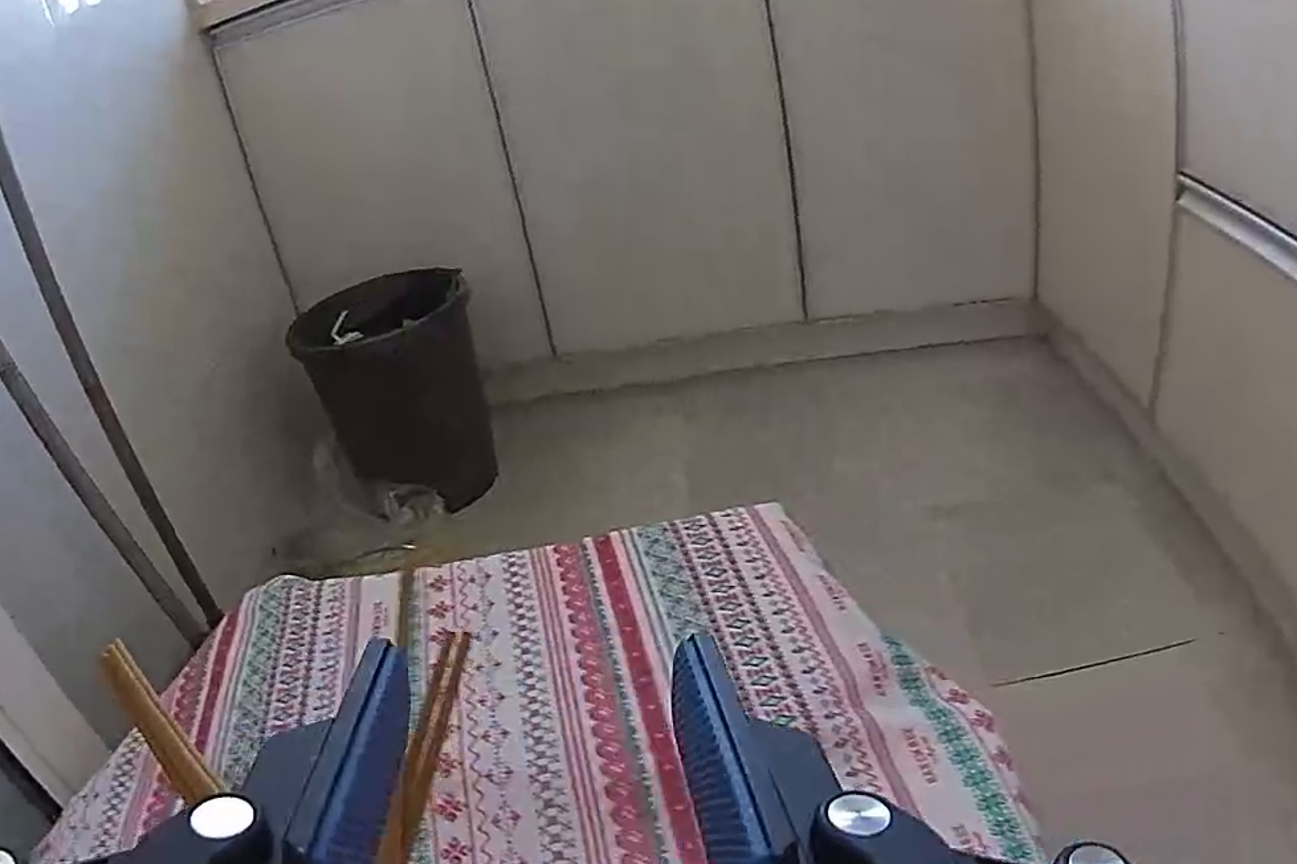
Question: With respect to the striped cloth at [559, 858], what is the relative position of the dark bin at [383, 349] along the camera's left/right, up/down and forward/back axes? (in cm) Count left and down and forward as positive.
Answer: [+20.9, -35.3, +60.6]

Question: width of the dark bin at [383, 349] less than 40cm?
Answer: yes

